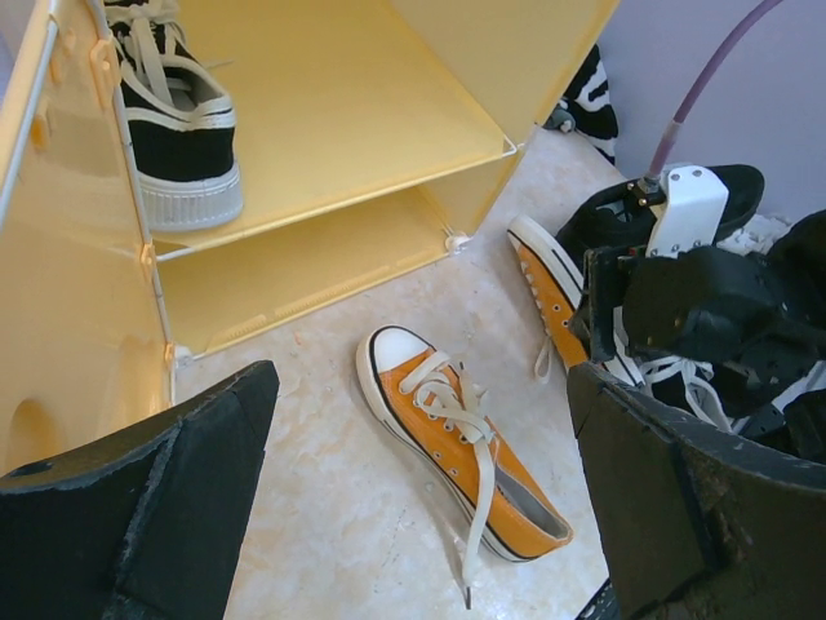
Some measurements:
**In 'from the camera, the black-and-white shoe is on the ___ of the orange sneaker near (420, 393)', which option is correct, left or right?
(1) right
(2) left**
(2)

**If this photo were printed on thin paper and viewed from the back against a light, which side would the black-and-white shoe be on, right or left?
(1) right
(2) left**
(1)

